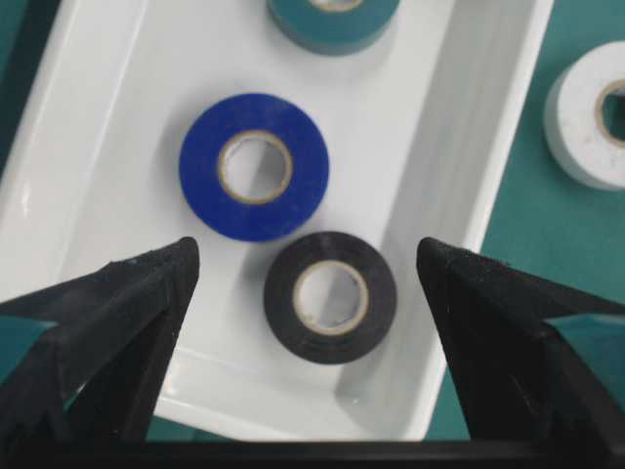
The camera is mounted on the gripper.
Measured from the camera, the black tape at (331, 298) is 324 millimetres away.
The z-distance from the camera to the spot at pixel (39, 103) is 278 millimetres.
The estimated depth of the spot at pixel (248, 205) from the camera is 306 millimetres.
Measured point to point, the spot at pixel (582, 183) and the black tape at (331, 298) are 149 millimetres apart.
